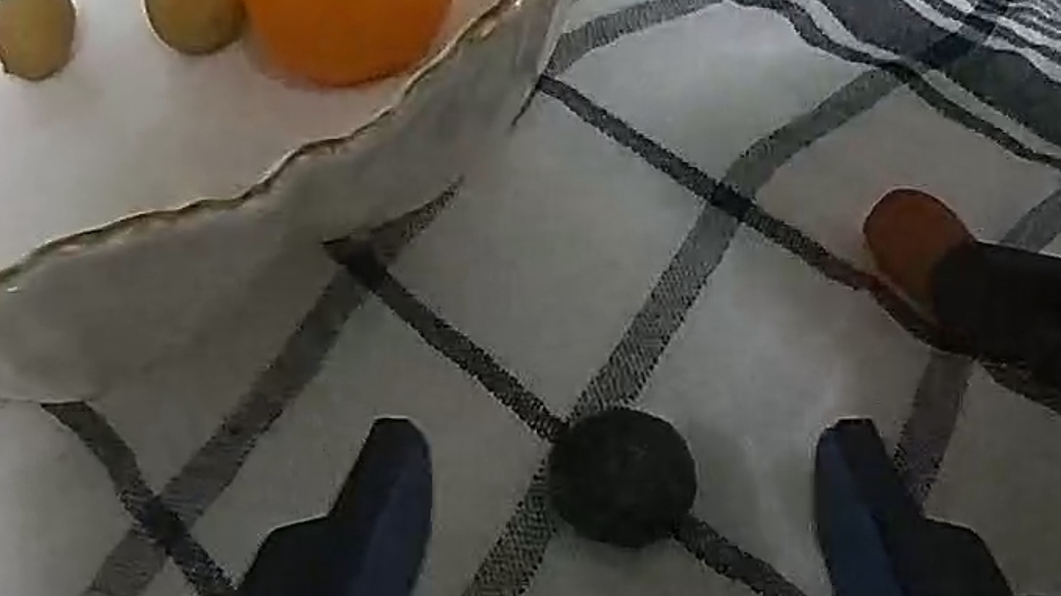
Q1. In a horizontally flipped copy of this photo, which side of the small red oblong fruit @ (910, 230) would the dark round fruit @ (626, 479) be on: right or left? Return JSON.
A1. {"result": "right"}

Q2. If the picture were reflected across its vertical centre line, is the dark round fruit @ (626, 479) then to the right or left of the small red oblong fruit @ (910, 230)? Return JSON.
A2. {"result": "right"}

Q3. Starting a slow downward pan at the top of the picture, which would a viewer see before the other: the small red oblong fruit @ (910, 230) or the dark round fruit @ (626, 479)? Return JSON.
A3. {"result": "the small red oblong fruit"}

